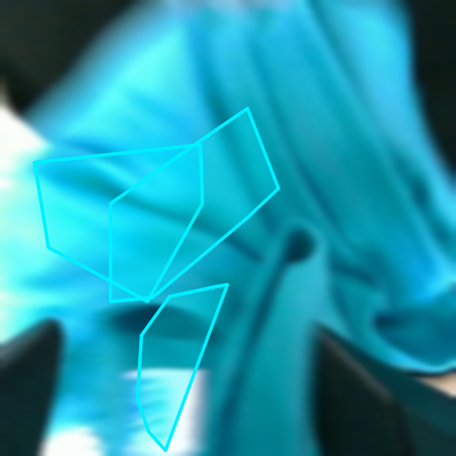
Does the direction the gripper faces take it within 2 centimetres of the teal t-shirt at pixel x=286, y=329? no
